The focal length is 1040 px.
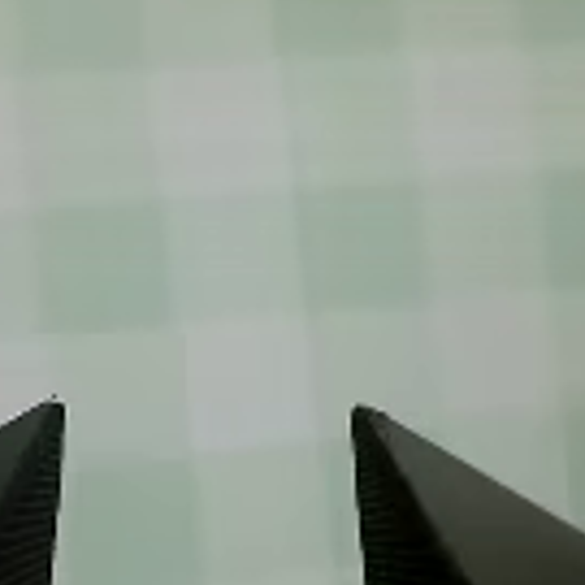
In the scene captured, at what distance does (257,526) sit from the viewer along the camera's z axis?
0.313 metres

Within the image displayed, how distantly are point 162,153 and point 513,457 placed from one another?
14.4cm

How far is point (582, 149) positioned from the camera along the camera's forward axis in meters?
0.339

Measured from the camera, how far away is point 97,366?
301 mm

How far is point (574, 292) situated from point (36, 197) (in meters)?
0.170

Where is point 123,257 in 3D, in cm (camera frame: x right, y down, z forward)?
(-5.0, -1.0, 30.3)

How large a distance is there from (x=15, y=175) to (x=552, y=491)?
19.3 centimetres

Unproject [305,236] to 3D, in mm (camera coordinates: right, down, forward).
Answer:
(4, -17, 316)

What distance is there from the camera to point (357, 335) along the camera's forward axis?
320 millimetres

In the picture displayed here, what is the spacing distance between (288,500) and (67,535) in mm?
66

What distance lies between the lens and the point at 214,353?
0.310 m

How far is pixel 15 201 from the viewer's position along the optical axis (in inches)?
11.62

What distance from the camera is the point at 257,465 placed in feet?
1.026

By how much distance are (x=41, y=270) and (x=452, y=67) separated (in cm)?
14.2

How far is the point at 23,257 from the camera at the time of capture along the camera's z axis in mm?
296

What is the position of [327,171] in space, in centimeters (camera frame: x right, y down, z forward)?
(1.0, -3.7, 31.8)

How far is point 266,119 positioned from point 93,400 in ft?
0.323

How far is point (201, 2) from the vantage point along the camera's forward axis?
0.308 meters
